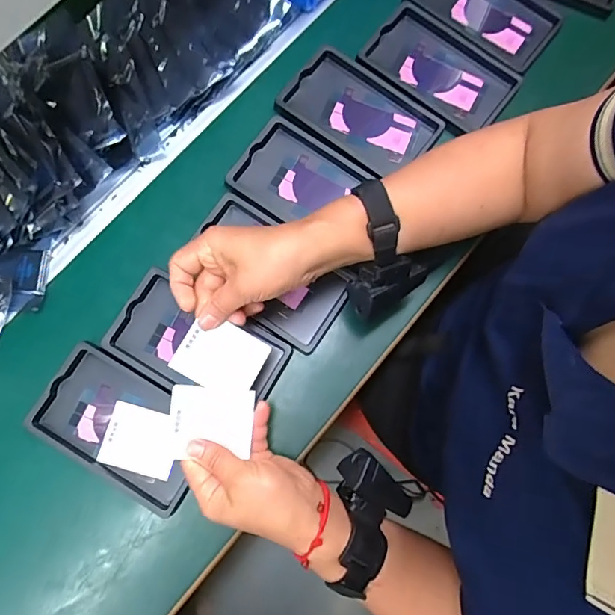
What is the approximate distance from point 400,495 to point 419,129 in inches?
14.33

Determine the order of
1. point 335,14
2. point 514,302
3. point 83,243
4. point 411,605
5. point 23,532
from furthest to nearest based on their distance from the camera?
point 335,14, point 83,243, point 23,532, point 411,605, point 514,302

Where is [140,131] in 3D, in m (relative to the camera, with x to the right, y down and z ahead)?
(-0.176, -0.186, 0.478)

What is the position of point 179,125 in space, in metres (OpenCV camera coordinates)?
(-0.138, -0.196, 0.490)

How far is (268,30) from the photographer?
48.4 cm

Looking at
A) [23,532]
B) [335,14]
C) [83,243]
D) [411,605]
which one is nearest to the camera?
[411,605]

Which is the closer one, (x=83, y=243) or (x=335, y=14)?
(x=83, y=243)

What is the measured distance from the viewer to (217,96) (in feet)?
1.61

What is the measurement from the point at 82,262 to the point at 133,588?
305 millimetres

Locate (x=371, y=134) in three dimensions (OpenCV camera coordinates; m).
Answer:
(0.069, -0.185, 0.488)

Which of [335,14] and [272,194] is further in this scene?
[335,14]

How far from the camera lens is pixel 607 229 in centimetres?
27.2

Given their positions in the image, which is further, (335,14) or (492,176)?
(335,14)

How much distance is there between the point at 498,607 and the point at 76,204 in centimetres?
45.8

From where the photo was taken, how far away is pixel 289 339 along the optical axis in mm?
441

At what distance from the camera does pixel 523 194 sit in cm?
38.2

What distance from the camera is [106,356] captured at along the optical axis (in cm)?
43.0

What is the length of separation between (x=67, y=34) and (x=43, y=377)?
34.4 cm

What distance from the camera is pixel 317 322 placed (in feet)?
1.47

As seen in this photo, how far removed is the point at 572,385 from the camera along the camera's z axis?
234 mm

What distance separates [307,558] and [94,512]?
0.666 ft

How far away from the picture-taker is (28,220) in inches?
17.46

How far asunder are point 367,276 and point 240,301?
0.11 meters
